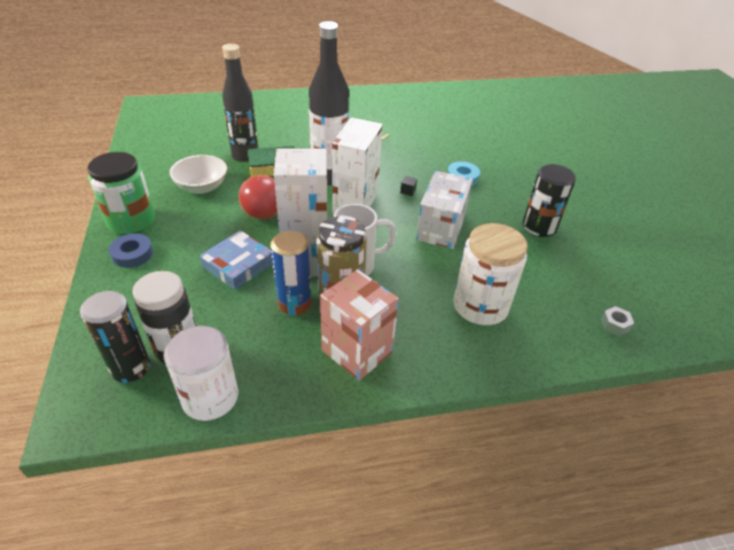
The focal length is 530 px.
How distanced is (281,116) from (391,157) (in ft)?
1.020

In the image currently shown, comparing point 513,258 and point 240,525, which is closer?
point 513,258

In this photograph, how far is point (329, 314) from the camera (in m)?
0.711

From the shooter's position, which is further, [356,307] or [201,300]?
[201,300]

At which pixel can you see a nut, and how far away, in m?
(618,325), 0.816 m

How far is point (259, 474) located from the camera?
1434 millimetres

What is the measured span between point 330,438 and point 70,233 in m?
1.378

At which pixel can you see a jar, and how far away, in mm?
[490,273], 751 mm

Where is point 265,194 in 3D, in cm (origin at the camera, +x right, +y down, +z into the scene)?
(-18.1, -14.4, 94.8)

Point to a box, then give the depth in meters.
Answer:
[358, 323], 0.669 meters

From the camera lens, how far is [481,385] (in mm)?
752

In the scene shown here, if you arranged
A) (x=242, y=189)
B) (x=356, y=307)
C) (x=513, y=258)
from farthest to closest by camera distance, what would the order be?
1. (x=242, y=189)
2. (x=513, y=258)
3. (x=356, y=307)

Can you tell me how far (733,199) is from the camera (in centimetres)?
110.8

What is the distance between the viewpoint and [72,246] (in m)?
2.053

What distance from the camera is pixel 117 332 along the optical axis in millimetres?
661

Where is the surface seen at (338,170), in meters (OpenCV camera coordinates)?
(-0.050, -0.187, 0.948)

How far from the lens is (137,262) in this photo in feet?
2.925

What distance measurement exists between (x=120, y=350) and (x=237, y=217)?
0.387m

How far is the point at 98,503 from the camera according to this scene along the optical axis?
136.3 cm

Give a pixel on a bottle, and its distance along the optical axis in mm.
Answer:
(328, 97), 957 mm

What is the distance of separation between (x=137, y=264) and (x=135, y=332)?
236mm
